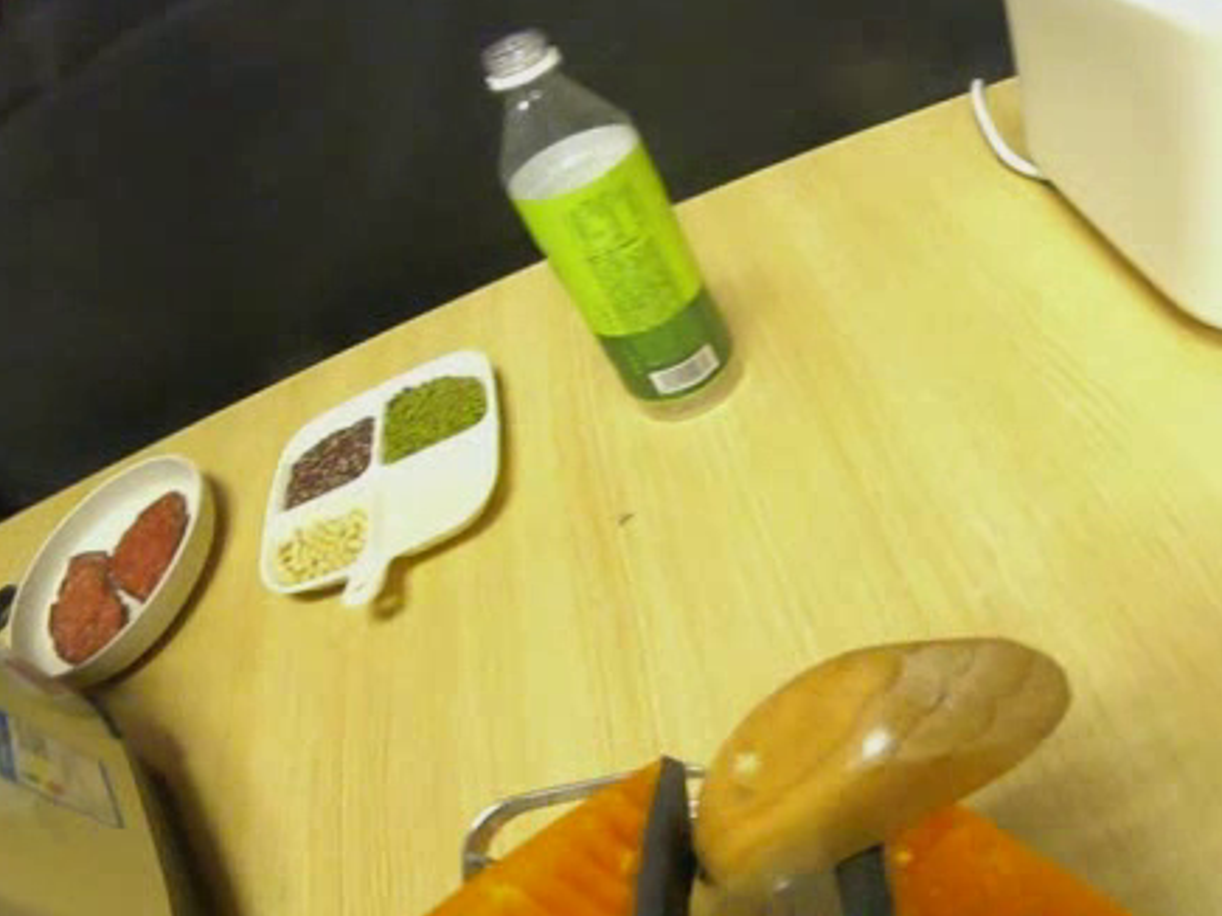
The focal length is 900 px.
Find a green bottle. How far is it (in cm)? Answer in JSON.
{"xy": [616, 240], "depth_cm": 38.9}
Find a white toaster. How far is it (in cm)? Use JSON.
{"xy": [1220, 110], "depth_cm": 27.6}
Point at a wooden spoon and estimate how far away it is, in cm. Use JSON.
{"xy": [883, 751], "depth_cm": 10.8}
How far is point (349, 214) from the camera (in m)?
0.63
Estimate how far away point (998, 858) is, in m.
0.11
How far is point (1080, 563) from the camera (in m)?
0.31
